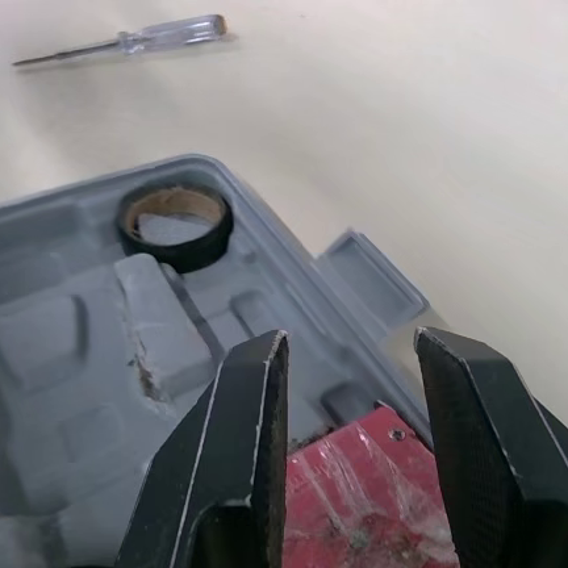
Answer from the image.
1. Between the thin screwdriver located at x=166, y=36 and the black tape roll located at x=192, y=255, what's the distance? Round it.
8 inches
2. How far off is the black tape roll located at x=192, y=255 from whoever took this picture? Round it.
7 inches
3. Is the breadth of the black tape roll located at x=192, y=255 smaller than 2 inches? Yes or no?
yes
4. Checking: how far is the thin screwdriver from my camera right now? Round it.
12 inches
